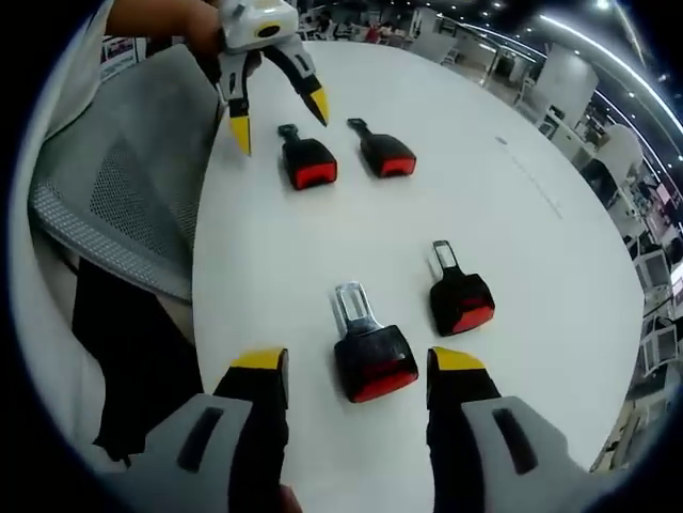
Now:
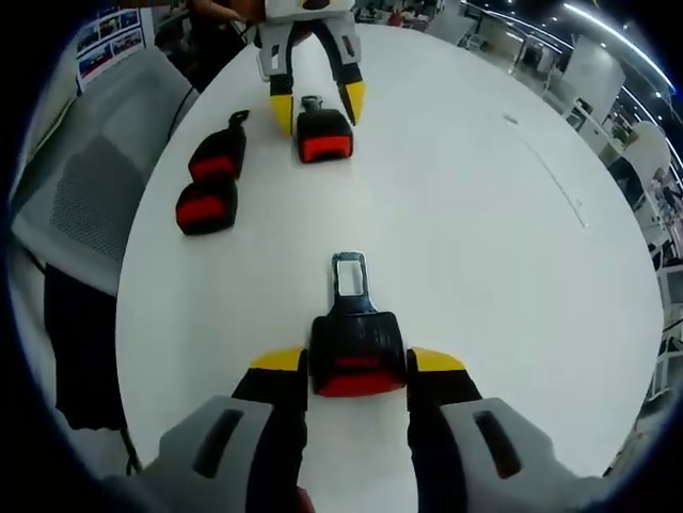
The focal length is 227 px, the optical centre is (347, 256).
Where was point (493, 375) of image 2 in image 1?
[523, 320]
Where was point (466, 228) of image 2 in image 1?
[489, 228]
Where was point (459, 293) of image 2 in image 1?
[494, 269]
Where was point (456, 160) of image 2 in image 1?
[471, 180]
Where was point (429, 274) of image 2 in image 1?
[476, 257]
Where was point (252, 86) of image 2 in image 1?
[284, 100]
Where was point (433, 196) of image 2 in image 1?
[465, 206]
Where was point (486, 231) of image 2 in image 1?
[500, 230]
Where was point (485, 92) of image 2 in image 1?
[477, 117]
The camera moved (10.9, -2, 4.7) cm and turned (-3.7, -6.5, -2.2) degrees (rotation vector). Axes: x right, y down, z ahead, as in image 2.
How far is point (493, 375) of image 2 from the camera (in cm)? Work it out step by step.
In image 1: (523, 320)
Lens distortion: too large to triangulate
Depth ≈ 12.5 cm
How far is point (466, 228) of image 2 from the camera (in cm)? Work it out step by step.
In image 1: (489, 228)
Lens distortion: too large to triangulate
Depth ≈ 18.5 cm
